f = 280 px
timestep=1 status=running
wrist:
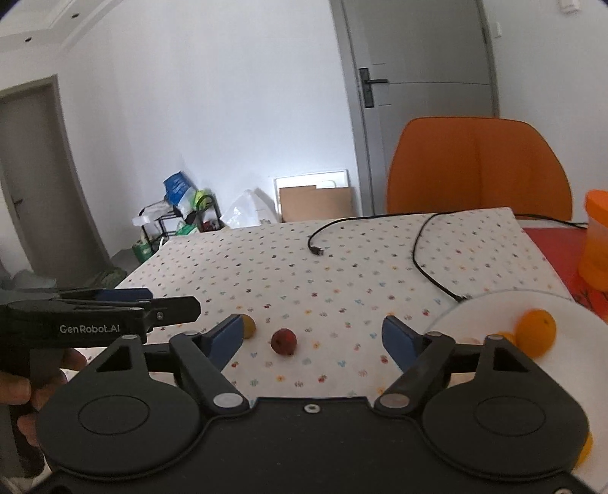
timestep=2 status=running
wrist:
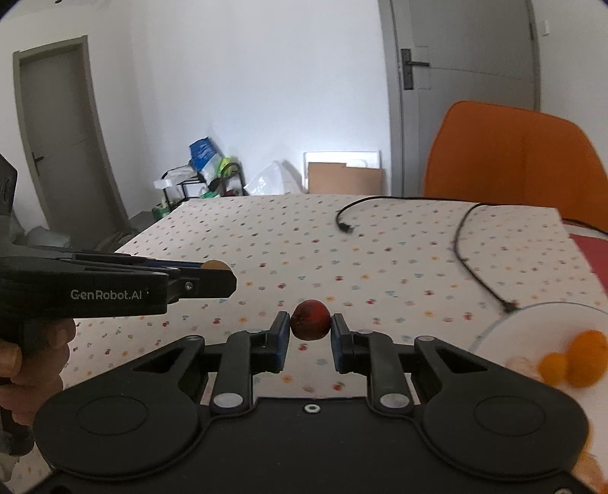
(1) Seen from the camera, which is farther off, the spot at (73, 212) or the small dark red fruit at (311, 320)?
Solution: spot at (73, 212)
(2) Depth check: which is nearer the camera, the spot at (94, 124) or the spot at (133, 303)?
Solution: spot at (133, 303)
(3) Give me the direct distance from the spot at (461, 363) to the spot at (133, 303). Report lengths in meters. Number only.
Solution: 0.1
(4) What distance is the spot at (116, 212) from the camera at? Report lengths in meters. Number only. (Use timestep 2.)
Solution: 2.2
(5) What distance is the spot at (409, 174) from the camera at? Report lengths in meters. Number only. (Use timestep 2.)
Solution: 1.5
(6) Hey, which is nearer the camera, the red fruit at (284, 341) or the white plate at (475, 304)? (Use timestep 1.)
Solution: white plate
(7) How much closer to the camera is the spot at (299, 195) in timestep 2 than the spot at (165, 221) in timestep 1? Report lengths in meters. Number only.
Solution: 1.4
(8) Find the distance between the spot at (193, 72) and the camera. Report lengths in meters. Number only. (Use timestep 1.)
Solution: 1.4
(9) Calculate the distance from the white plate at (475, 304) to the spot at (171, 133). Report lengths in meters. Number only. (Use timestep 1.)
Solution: 2.0
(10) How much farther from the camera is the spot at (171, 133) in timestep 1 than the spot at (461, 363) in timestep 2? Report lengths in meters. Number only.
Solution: 1.6
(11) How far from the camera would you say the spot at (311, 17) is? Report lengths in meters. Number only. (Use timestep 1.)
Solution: 1.2
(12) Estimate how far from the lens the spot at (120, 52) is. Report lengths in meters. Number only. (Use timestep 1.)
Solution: 1.4
